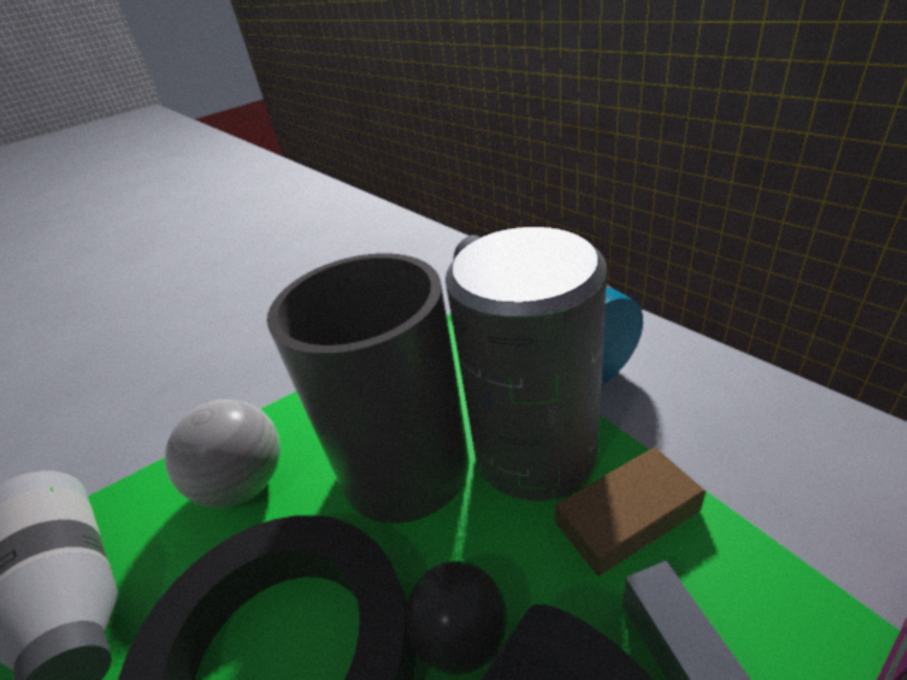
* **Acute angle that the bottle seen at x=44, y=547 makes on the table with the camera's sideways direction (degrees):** 49
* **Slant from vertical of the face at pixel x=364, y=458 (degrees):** 1
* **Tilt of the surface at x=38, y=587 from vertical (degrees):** 62
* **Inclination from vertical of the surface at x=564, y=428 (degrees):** 0
